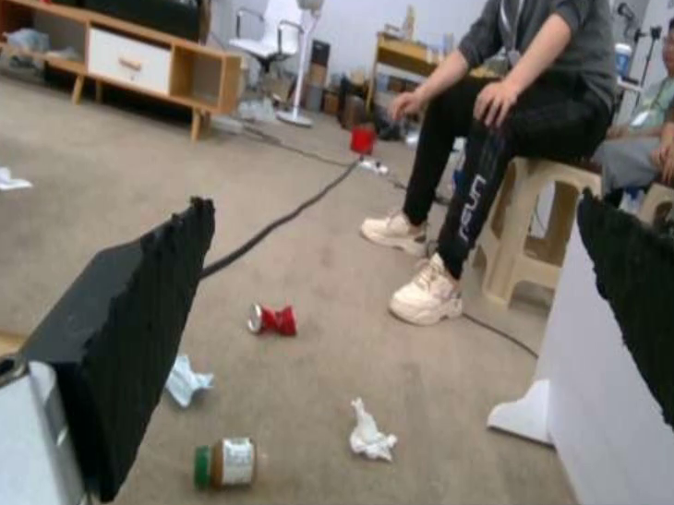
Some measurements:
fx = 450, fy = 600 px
Q1. What's the end-to-end length of the bottle in centimetres?
A1. Approximately 9.4 cm.

Q2. In terms of distance to the camera, which is greater: the can or the tissue?
A2. I'd go with the can.

Q3. Any idea how far the tissue is from the bottle in centimetres?
A3. I get 28.1 cm.

